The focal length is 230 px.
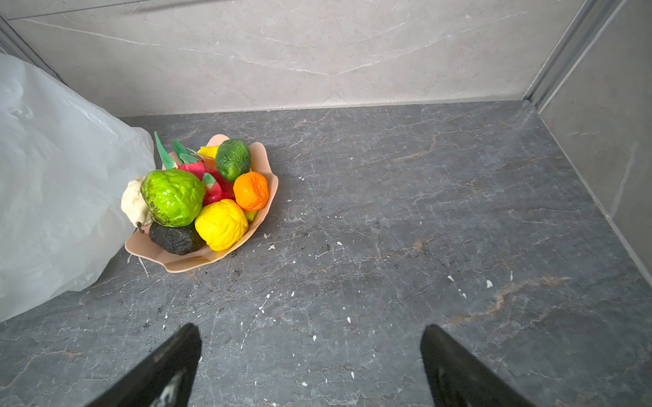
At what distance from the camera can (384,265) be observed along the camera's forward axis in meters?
0.341

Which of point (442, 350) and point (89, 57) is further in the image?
point (89, 57)

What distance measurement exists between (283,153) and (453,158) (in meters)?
0.341

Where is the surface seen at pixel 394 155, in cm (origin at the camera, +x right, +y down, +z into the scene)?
(15.6, -8.9, 45.6)

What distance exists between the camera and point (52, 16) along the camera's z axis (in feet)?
1.652

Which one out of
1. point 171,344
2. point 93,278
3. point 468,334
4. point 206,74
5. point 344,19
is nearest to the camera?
point 171,344

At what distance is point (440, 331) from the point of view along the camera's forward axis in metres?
0.083

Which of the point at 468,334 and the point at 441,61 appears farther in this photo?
the point at 441,61

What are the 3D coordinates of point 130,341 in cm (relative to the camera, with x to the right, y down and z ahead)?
(-26.3, 18.2, 32.3)

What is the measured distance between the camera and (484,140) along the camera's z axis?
0.454 metres

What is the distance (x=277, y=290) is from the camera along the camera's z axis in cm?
33.8

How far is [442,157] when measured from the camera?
0.442m

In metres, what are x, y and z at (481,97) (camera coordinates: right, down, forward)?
(0.383, -0.229, 0.527)

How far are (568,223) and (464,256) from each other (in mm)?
172

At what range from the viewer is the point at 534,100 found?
49.9 centimetres

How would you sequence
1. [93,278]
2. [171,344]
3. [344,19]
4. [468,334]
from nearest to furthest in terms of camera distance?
1. [171,344]
2. [468,334]
3. [93,278]
4. [344,19]

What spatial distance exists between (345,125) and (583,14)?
0.452 meters

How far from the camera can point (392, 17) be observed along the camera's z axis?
0.439 meters

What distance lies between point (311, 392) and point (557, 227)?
16.35 inches

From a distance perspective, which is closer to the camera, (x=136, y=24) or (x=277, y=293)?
(x=277, y=293)

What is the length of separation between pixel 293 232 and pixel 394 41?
416 mm

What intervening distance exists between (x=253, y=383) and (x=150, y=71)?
67.7 centimetres

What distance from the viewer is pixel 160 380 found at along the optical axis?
0.222 feet
